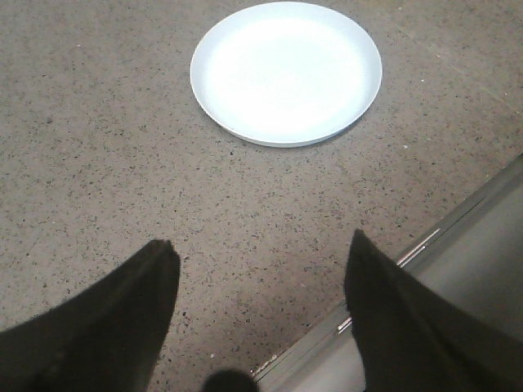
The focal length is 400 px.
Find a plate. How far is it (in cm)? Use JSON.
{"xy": [286, 73], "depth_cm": 40.3}
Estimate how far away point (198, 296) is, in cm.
29.9
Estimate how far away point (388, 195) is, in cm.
33.4
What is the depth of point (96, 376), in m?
0.075
